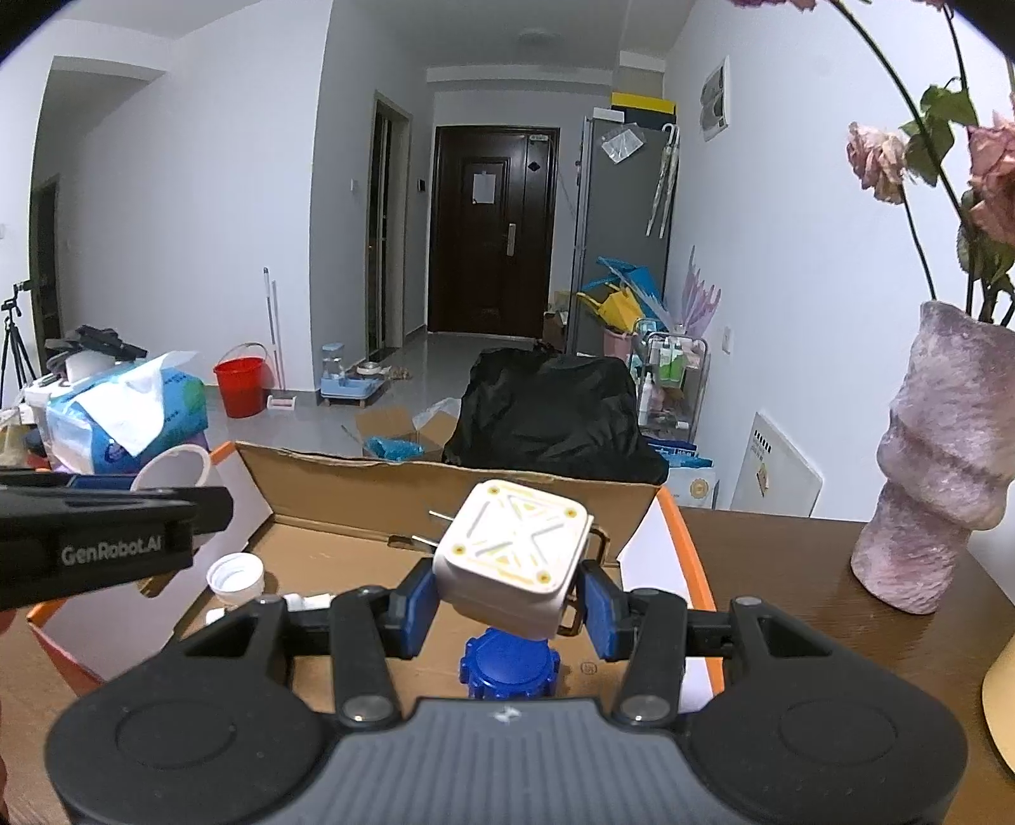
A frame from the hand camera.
Using the usual image convention with the origin at the top-left corner, which has a smaller row index: the blue knob-like cap seen at x=508, y=664 or the tape roll? The tape roll
Where would you grab the tape roll, its right or left side, to pull it out toward the nearest side edge of the image? Left
Filling the blank in 'the white plug adapter is to the ___ of the tape roll', which word makes it false, left or right? Left
Keeping the white plug adapter visible while masking the white cap seen at x=236, y=575, from which side of the image should a card slide in: right or left? Left
Once the picture is rotated 180 degrees, which would have the smaller top-origin y pixel value, the blue knob-like cap seen at x=508, y=664 or the tape roll? The blue knob-like cap
If a divider is placed between the white cap seen at x=236, y=575 and the blue knob-like cap seen at x=508, y=664, on which side of it in the image does the white cap seen at x=236, y=575 end up, left or right? Left
